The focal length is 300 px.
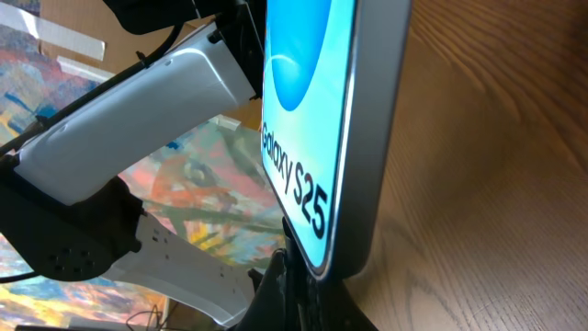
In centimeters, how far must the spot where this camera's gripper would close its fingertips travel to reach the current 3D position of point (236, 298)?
34.0

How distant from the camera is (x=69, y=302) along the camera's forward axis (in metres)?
1.482

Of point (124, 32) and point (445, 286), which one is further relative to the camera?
point (124, 32)

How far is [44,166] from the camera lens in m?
0.228

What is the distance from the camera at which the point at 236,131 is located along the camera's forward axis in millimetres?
927

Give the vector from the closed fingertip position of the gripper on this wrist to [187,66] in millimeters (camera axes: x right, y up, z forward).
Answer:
(-75, 105, 121)

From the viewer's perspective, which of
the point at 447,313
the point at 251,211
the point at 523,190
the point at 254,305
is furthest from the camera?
the point at 251,211

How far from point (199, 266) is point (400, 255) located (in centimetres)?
26.7

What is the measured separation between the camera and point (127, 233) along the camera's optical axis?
303 millimetres

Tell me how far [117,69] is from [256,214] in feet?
2.394

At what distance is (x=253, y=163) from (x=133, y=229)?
726 millimetres

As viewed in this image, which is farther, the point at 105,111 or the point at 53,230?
the point at 53,230

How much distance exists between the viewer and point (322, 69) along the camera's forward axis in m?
0.048

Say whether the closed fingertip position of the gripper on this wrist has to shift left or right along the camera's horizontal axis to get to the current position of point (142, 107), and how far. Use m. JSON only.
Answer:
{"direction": "left", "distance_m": 0.113}

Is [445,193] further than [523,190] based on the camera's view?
Yes

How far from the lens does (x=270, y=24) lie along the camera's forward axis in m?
0.085

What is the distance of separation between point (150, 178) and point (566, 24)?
1.037 metres

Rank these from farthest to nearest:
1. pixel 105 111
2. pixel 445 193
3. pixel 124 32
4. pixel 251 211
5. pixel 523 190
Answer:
1. pixel 251 211
2. pixel 124 32
3. pixel 445 193
4. pixel 523 190
5. pixel 105 111

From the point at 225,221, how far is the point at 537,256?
3.553 ft

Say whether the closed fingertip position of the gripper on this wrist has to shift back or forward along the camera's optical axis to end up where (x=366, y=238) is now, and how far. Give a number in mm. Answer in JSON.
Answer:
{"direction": "back", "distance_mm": 49}

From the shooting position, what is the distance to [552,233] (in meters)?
0.273

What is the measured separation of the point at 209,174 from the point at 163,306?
0.977 metres

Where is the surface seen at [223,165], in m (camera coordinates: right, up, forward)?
(-0.228, -0.003, 1.011)

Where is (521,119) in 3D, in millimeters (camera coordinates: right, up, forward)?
(252, 48, 323)

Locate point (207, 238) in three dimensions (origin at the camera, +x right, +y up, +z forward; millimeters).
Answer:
(-363, -321, 1286)

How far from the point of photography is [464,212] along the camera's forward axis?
349 mm

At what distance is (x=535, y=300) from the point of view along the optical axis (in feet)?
0.889
